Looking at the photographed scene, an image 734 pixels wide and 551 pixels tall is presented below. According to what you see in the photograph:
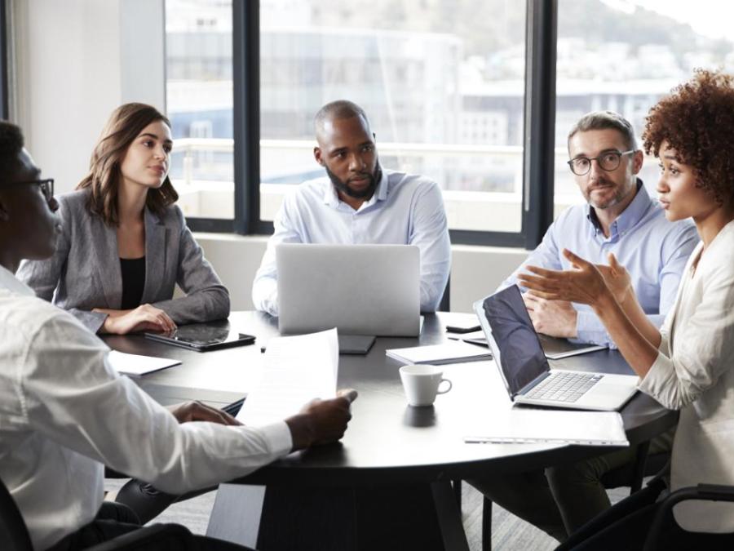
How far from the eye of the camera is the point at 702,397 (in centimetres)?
214

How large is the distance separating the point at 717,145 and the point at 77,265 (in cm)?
180

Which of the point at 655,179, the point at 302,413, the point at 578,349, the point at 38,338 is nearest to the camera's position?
the point at 38,338

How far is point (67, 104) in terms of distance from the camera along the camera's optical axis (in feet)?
15.9

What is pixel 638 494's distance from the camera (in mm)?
2274

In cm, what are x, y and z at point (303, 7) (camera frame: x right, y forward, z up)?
(-28, 488, 119)

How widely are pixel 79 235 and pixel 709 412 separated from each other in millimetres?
1847

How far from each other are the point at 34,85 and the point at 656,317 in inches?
126

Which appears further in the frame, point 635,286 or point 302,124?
point 302,124

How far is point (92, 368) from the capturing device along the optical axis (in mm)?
1571

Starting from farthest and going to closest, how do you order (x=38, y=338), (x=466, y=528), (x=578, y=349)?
(x=466, y=528) → (x=578, y=349) → (x=38, y=338)

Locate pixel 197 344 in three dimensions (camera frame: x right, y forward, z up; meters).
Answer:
(-0.41, 2.67, -0.17)

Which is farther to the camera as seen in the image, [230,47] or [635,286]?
[230,47]

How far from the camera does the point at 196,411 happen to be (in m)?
1.94

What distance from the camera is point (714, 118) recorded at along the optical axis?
7.24 ft

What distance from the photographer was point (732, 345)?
2081 mm

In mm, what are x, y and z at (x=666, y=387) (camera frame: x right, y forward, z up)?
(582, 2116, -217)

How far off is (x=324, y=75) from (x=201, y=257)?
1846mm

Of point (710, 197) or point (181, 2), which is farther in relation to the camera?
point (181, 2)

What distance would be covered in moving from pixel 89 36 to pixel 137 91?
12.1 inches

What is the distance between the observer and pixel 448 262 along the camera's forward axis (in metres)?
3.42

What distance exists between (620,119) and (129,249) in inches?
58.5

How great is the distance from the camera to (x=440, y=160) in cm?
478
